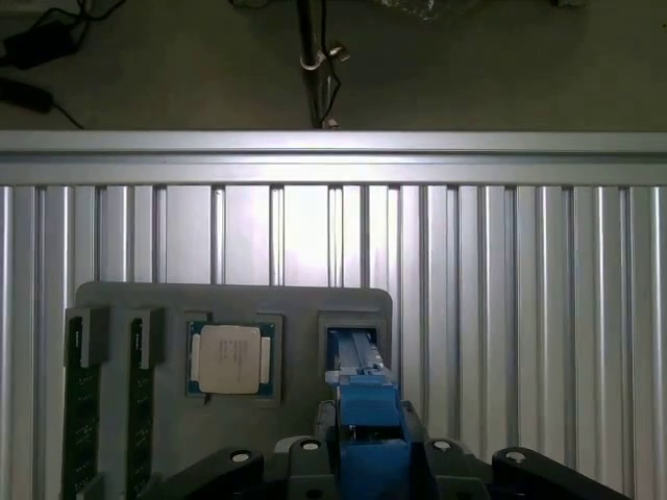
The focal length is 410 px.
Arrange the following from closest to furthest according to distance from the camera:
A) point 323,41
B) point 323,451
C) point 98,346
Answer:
point 323,451, point 98,346, point 323,41

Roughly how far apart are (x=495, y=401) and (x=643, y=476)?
0.374 ft

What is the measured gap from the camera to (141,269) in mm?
275

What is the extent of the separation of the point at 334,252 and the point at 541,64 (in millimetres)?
1193

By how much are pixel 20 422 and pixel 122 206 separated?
158 mm

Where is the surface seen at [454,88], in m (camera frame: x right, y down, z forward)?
(0.342, -0.467, 1.142)

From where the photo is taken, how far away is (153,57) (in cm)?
114.5

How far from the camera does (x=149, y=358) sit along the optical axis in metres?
0.25

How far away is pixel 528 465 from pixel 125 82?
1328mm

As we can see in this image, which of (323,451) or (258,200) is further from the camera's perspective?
(258,200)

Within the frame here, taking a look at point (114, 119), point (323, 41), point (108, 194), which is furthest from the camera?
point (114, 119)

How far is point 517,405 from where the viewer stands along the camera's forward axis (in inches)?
10.95

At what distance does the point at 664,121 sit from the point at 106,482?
1.50m

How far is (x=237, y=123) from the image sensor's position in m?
1.14

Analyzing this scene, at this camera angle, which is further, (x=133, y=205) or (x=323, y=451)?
(x=133, y=205)

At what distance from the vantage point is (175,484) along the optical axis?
8.3cm

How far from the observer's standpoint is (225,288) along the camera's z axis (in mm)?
266

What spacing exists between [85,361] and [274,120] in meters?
1.00

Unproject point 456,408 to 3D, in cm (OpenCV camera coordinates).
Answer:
(8.4, 10.5, 27.7)

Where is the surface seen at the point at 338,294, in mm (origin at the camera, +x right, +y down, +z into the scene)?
(4, 26, 267)

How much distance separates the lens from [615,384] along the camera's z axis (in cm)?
28.0

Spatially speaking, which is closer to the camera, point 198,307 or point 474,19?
point 198,307

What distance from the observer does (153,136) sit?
0.903 feet
